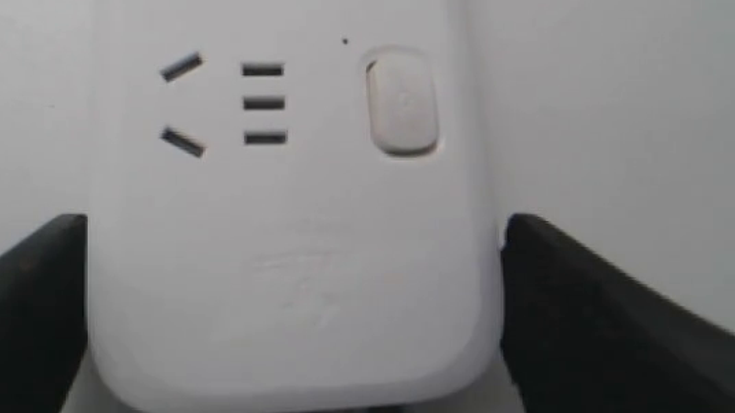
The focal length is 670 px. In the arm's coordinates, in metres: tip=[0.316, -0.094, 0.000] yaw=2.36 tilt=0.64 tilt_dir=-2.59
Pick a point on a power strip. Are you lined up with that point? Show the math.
Power strip: at (284, 157)
Where the gripper would land, going straight down: (303, 291)
Error right in the picture ≈ -0.006 m
Error up in the picture ≈ 0.023 m
Picture right, in the arm's axes = (cos(yaw), sin(yaw)) = (cos(2.36), sin(2.36)) = (-0.710, 0.704)
Picture up, in the arm's axes = (-sin(yaw), cos(yaw)) = (-0.704, -0.710)
Move = error right · picture right + error up · picture up = -0.006 · (-0.710, 0.704) + 0.023 · (-0.704, -0.710) = (-0.012, -0.021) m
Target = tip + move = (0.316, -0.094) + (-0.012, -0.021) = (0.304, -0.115) m
Length of the move = √((-0.012)² + (-0.021)²) = 0.024 m
Lined up (within 0.02 m)? 0.024 ≥ 0.02, so no
